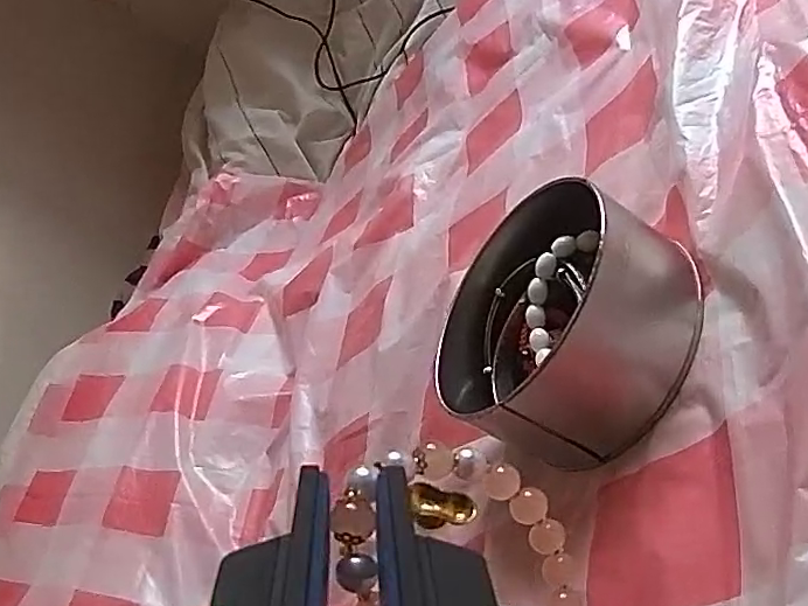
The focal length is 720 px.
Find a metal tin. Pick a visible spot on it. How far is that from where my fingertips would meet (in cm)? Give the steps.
Where the fingertips would meet: at (359, 514), depth ≈ 12.9 cm
Metal tin: at (629, 350), depth ≈ 21.7 cm
Forward = object depth - fingertip depth = 21.7 - 12.9 = 8.8 cm
Right of the fingertips ≈ 8.7 cm
Down from the fingertips ≈ -2.5 cm
Distance = √(forward² + right² + down²) = √(8.8² + 8.7² + (-2.5)²) = 12.6 cm
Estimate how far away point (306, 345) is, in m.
0.534
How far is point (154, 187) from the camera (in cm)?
114.7
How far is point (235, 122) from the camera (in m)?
0.904
